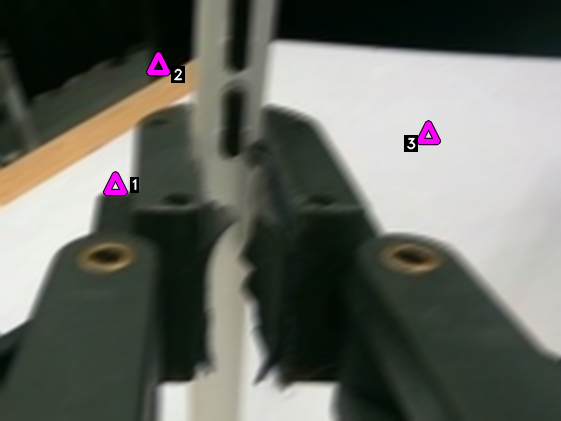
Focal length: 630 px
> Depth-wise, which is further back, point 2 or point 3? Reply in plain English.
Out of point 2 and point 3, the one further from the camera is point 2.
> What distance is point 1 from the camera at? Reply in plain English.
The depth of point 1 is 47.4 cm.
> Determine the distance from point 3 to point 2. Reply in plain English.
As the crow flies, point 3 to point 2 is 118.5 cm.
